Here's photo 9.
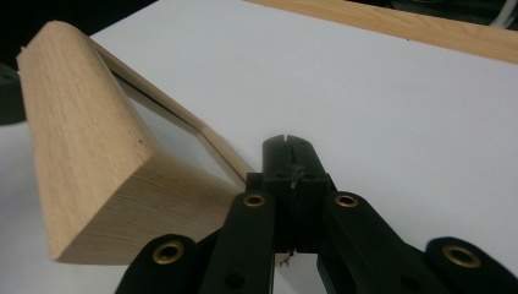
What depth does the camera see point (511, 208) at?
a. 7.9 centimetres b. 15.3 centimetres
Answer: b. 15.3 centimetres
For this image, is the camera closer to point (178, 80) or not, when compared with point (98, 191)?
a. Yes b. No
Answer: b. No
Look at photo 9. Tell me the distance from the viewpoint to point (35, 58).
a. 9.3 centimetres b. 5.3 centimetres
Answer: a. 9.3 centimetres
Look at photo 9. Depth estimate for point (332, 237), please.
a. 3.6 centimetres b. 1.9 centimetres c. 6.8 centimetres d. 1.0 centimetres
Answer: c. 6.8 centimetres
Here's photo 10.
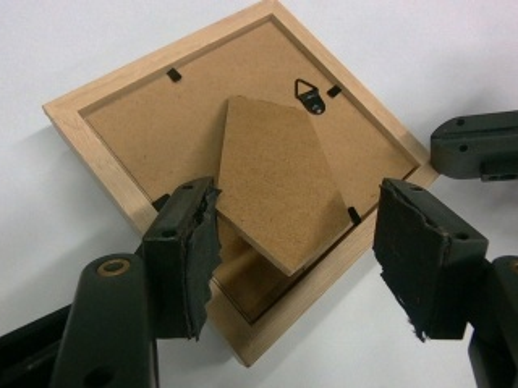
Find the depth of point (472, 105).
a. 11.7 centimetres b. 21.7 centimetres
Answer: b. 21.7 centimetres
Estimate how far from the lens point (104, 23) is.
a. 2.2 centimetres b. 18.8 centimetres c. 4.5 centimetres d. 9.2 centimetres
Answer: b. 18.8 centimetres
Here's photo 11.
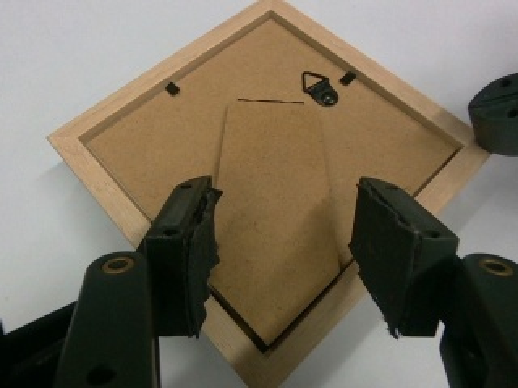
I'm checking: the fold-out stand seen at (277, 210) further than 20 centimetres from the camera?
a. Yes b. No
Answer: b. No
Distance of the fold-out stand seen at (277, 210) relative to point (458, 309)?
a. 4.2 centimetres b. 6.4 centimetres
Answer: b. 6.4 centimetres
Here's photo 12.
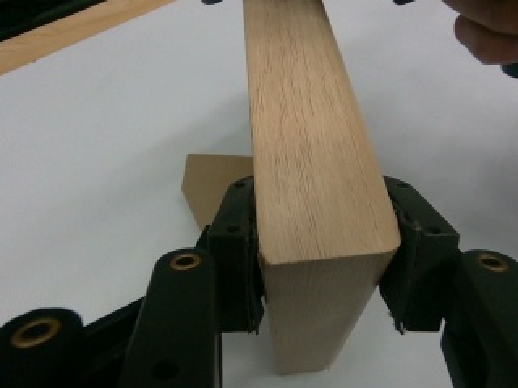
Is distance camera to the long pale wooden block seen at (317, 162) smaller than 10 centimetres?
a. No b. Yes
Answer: b. Yes
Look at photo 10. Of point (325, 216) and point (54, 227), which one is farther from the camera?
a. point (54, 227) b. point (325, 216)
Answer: a. point (54, 227)
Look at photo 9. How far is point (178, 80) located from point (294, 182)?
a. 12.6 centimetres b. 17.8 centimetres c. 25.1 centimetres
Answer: c. 25.1 centimetres
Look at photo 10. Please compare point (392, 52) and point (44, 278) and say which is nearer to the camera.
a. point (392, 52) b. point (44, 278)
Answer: b. point (44, 278)
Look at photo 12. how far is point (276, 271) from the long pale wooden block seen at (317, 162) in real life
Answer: 2.3 centimetres
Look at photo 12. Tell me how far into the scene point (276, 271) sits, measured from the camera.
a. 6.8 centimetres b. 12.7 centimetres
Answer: a. 6.8 centimetres
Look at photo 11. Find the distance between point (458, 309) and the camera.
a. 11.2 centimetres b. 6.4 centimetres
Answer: b. 6.4 centimetres
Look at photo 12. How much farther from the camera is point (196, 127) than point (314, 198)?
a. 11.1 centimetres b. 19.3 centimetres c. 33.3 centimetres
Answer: b. 19.3 centimetres
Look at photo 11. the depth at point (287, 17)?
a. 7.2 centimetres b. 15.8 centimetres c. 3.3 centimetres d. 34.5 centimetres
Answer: b. 15.8 centimetres
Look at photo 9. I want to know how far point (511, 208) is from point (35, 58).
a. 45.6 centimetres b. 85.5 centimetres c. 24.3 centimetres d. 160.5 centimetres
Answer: c. 24.3 centimetres
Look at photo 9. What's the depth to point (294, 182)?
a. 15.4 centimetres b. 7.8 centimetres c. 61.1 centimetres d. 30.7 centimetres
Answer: b. 7.8 centimetres
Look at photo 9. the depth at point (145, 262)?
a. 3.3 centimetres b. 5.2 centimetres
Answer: b. 5.2 centimetres
